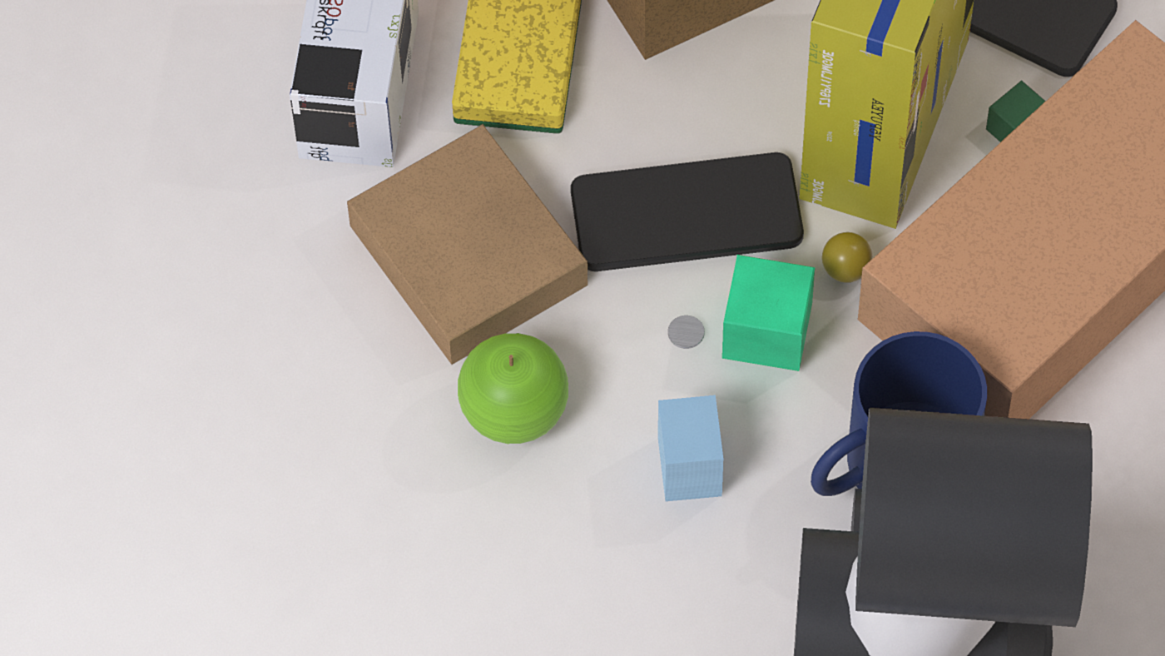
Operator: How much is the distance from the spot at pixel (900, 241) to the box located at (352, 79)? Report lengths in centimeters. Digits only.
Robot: 36
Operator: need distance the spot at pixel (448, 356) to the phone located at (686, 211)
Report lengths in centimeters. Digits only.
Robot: 18
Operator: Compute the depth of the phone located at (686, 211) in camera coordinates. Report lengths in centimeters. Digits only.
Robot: 258
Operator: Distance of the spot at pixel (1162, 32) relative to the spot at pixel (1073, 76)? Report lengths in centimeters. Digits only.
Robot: 7
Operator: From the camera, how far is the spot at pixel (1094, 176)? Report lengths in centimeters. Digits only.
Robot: 251
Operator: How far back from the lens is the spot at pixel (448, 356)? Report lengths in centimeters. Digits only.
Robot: 253
